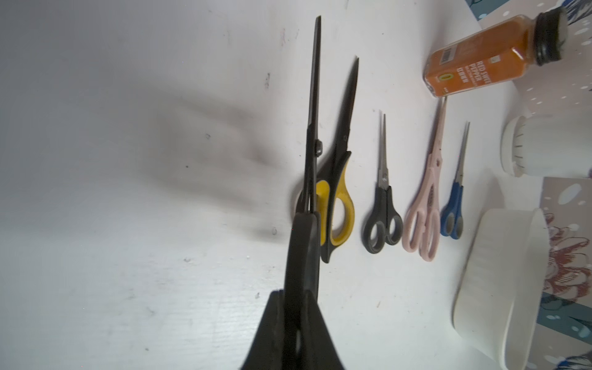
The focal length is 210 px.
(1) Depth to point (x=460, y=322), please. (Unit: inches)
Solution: 13.0
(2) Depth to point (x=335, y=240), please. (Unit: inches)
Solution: 7.6
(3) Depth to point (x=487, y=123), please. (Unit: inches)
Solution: 14.7
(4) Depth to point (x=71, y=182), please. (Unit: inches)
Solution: 4.2
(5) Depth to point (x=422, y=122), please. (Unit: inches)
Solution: 10.5
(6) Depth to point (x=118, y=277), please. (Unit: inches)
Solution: 4.7
